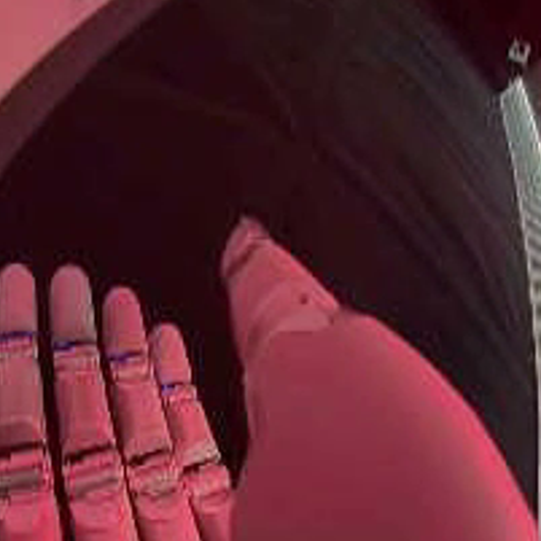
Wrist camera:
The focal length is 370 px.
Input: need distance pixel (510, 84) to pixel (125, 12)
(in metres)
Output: Estimated: 2.864 m.
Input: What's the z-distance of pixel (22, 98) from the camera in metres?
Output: Around 0.226 m.
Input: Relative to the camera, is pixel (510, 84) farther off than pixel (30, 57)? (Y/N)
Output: Y.
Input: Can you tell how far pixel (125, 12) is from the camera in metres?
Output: The depth is 0.317 m.
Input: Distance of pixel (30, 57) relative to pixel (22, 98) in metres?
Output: Estimated: 0.027 m.
